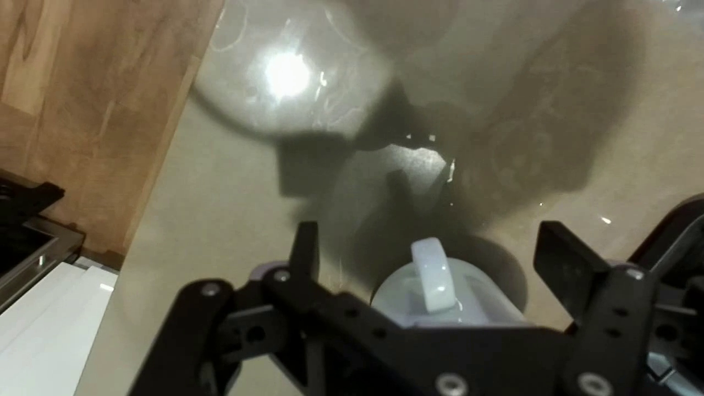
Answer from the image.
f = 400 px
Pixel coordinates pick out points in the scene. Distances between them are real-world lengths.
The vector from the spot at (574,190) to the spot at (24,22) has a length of 126.6 cm.
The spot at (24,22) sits 97.9 cm from the camera.
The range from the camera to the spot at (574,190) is 21.8 cm.
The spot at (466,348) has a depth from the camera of 8.6 cm.
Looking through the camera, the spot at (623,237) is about 23.0 cm away.
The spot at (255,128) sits 20.2 cm from the camera.
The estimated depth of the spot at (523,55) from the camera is 19.2 cm.
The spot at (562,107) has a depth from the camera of 20.1 cm.
